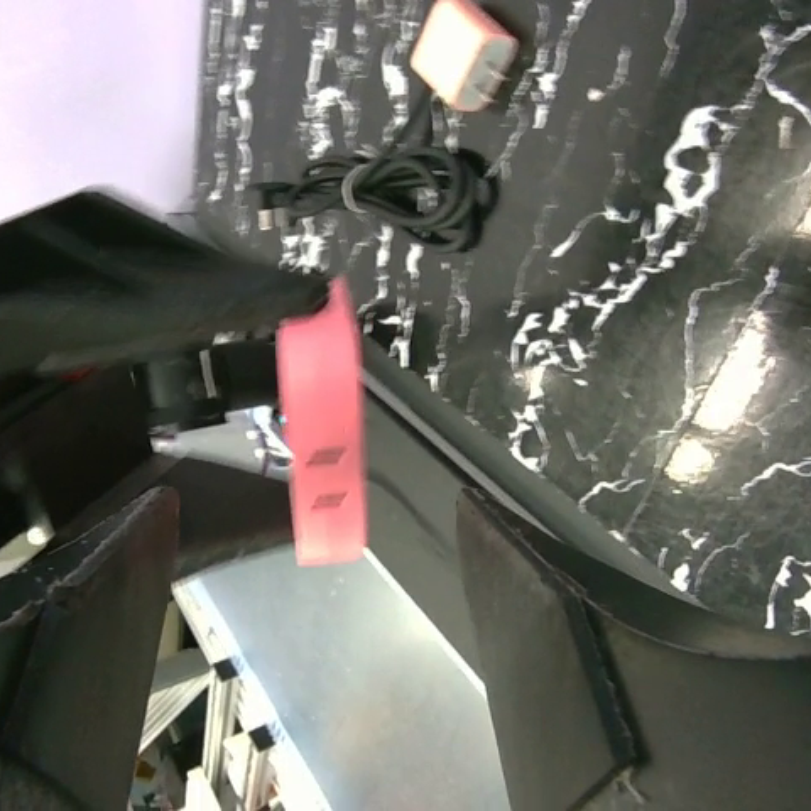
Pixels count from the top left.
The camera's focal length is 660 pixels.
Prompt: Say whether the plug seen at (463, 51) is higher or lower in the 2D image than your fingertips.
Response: Higher.

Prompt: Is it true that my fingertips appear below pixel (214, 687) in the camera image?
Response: No.

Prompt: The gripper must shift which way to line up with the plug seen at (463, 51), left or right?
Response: Right.

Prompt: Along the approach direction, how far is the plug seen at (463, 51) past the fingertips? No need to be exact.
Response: 0.29 m.

